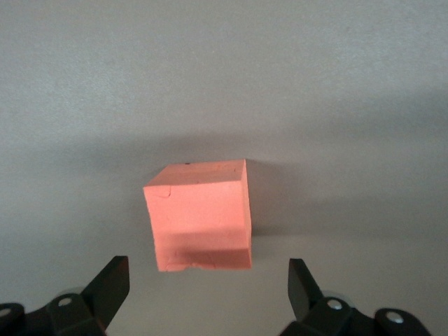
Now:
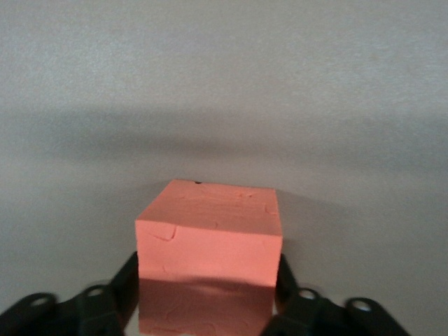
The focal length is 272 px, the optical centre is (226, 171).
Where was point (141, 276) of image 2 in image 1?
[153, 226]
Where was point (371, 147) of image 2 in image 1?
[308, 116]
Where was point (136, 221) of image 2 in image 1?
[144, 188]
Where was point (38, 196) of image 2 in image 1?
[70, 195]
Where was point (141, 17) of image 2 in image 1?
[126, 49]
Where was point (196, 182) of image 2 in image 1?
[186, 163]
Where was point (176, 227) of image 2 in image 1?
[171, 187]
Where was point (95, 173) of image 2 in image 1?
[110, 170]
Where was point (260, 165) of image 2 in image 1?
[230, 143]
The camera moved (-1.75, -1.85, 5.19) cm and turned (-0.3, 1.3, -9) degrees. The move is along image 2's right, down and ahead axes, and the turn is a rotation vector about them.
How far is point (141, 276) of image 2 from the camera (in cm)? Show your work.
Match in image 1: (153, 226)
Lens distortion: small
Without the rotation = (153, 226) rotated by (0.3, -1.3, 9) degrees = (139, 212)
Disparity in y = 212 − 276 = -64 px
Pixels from centre = 212 − 171 = 41 px
Depth = (focal length × move down − pixels from centre × move ahead) ÷ disparity = (272 × (-1.85) − 41 × 5.19) ÷ (-64) = (-503.2 − 212.79) ÷ (-64) = -715.99 ÷ (-64) = 11.2 cm
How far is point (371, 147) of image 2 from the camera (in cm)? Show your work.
Match in image 1: (308, 116)
Lens distortion: small
Without the rotation = (308, 116) rotated by (0.3, -1.3, 9) degrees = (309, 128)
Disparity in x = 309 − 371 = -62 px
Pixels from centre = 309 − 226 = 83 px
Depth = (focal length × move right − pixels from centre × move ahead) ÷ disparity = (272 × (-1.75) − 83 × 5.19) ÷ (-62) = (-476 − 430.77) ÷ (-62) = -906.77 ÷ (-62) = 14.6 cm
